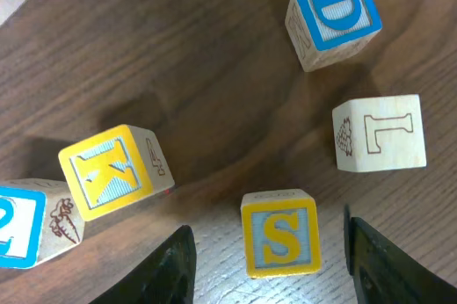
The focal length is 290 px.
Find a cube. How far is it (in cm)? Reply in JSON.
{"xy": [377, 122], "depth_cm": 11.7}
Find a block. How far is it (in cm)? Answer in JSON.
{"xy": [113, 164], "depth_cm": 11.2}
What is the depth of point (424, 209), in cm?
14.7
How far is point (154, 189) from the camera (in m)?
0.113
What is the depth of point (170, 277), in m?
0.068
